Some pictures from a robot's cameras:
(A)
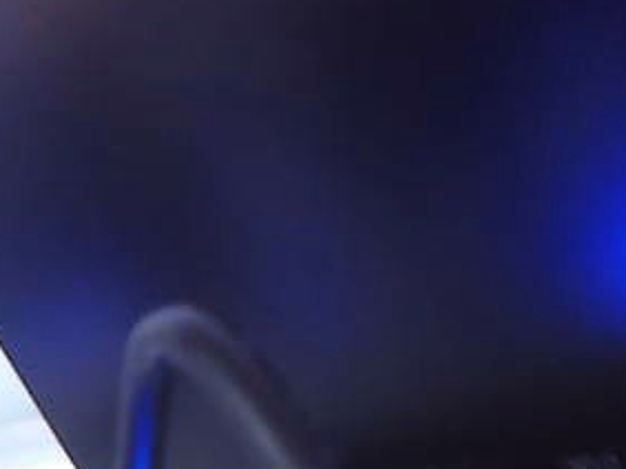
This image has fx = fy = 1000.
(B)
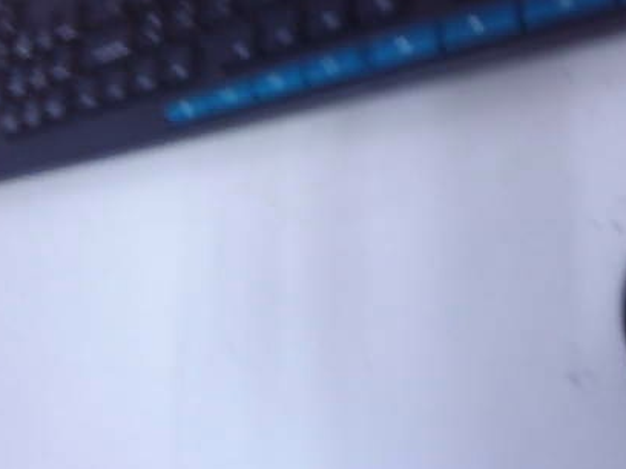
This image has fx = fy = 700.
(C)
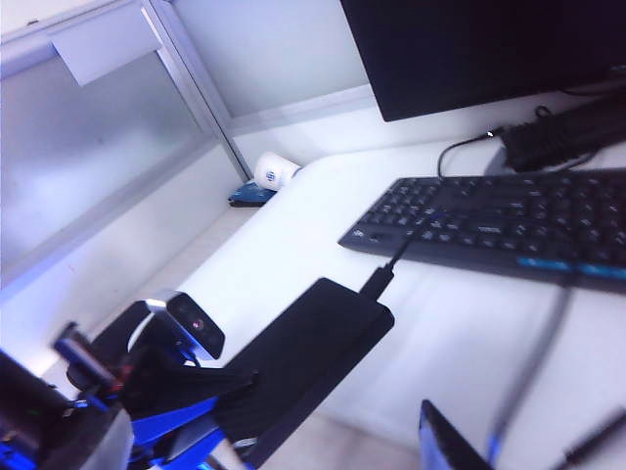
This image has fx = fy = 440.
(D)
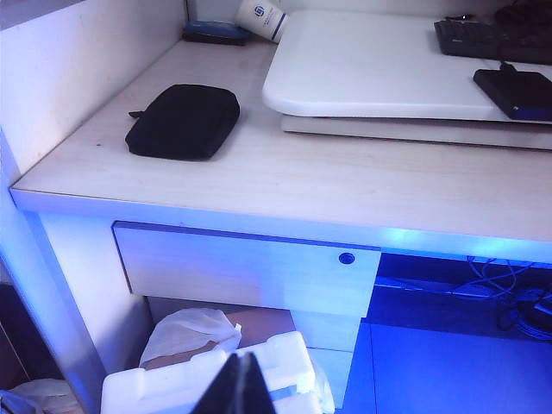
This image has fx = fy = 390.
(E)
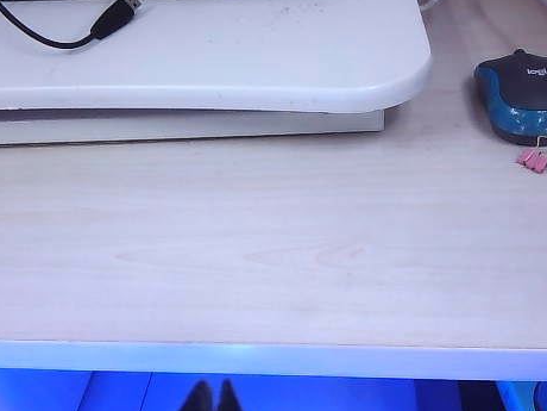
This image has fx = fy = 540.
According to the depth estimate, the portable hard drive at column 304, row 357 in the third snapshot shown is 276 millimetres from the camera.
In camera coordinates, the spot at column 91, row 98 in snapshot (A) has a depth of 407 millimetres.
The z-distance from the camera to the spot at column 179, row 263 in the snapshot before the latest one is 601 millimetres.
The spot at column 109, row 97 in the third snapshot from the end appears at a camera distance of 797 millimetres.
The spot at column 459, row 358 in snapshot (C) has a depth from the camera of 339 millimetres.
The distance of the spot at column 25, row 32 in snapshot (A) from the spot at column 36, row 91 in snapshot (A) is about 25 millimetres.
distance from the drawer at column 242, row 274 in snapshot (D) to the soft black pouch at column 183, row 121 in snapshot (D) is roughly 259 millimetres
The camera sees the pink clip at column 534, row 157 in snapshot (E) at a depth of 332 millimetres.
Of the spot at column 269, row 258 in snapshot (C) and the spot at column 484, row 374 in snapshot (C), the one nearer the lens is the spot at column 484, row 374 in snapshot (C).
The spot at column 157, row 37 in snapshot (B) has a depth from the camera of 268 millimetres.
